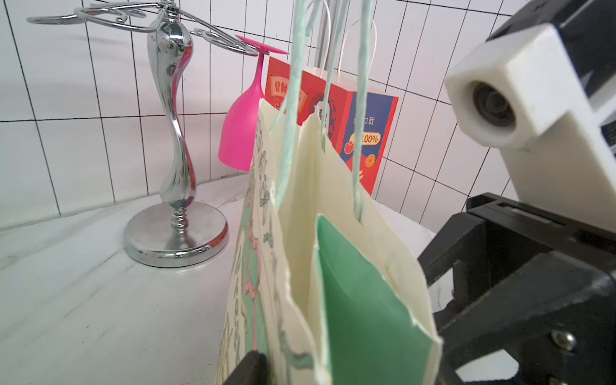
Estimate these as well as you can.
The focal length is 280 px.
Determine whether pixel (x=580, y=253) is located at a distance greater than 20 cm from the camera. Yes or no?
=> no
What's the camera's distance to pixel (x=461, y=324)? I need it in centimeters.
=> 9.4 cm
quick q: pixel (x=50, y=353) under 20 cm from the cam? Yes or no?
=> no
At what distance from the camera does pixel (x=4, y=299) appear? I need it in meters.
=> 0.336 m
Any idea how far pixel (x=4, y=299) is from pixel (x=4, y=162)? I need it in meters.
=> 0.198 m
